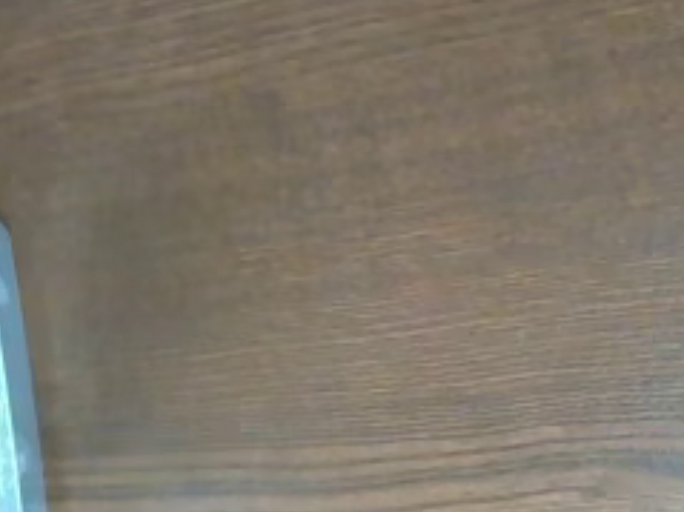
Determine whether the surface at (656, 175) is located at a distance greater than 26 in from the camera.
Nope.
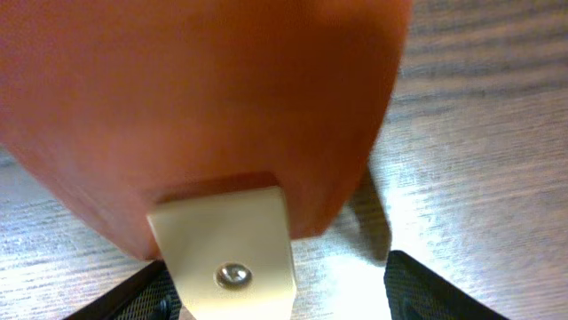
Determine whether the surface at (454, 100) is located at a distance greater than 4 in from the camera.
Nope.
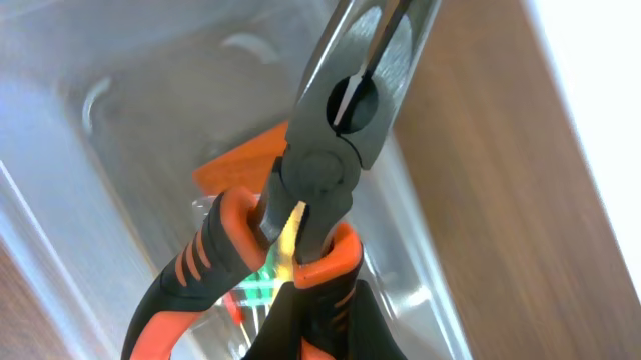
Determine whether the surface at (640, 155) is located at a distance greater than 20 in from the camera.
Nope.
